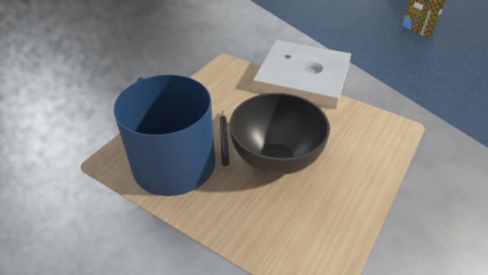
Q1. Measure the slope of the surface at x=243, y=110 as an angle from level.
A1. about 83 deg

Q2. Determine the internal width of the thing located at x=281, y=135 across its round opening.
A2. about 10.5cm

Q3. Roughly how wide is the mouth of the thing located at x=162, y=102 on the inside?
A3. about 9.6cm

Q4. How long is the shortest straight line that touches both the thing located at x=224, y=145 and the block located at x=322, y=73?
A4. about 6.3cm

